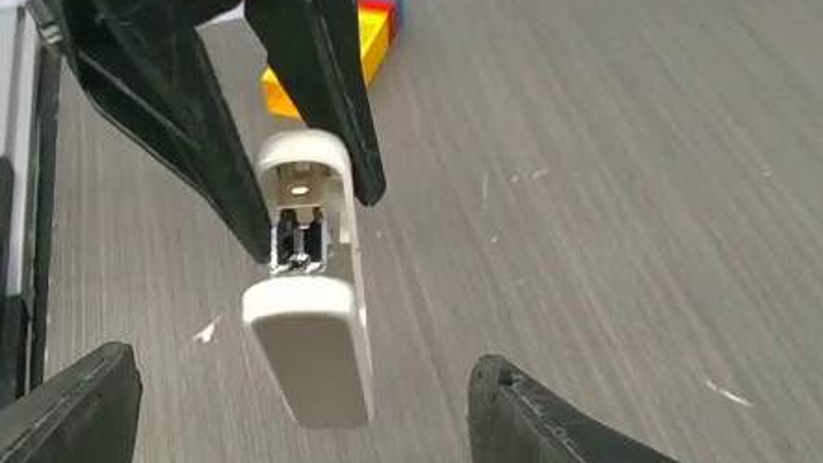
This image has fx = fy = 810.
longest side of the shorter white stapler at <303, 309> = 4in
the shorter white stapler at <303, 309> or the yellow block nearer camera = The shorter white stapler
